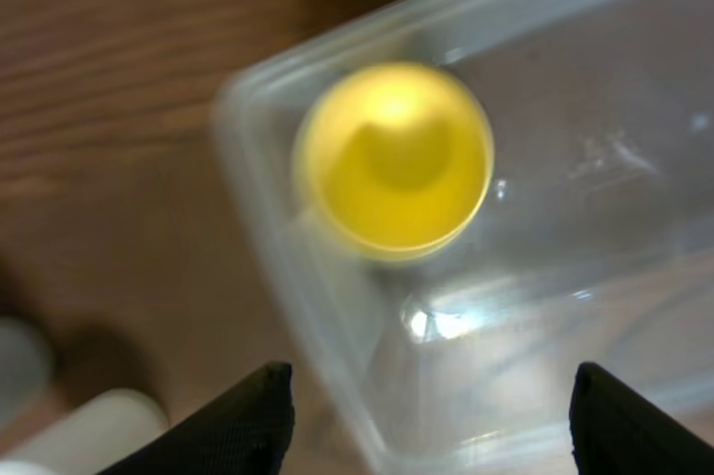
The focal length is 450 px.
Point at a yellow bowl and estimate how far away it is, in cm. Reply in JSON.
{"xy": [403, 207], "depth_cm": 18.2}
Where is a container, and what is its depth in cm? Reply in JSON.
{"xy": [656, 253], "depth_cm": 27.4}
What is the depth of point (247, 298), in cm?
28.5
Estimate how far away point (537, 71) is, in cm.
24.7
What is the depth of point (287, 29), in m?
0.24
